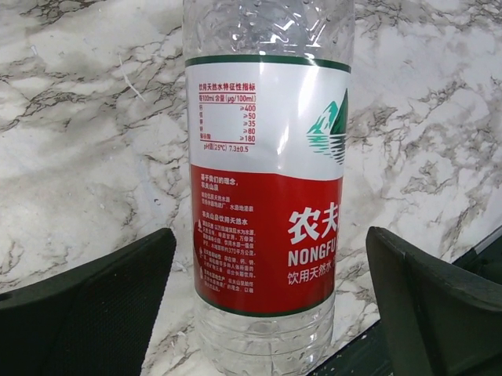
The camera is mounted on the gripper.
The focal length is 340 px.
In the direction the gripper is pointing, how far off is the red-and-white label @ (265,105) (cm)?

Around 1.1 cm forward.

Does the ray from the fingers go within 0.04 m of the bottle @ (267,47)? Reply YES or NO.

NO

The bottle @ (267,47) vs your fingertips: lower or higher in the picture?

In the picture, the bottle @ (267,47) appears higher than the fingertips.

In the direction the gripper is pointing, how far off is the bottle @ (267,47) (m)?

About 0.024 m, forward only.

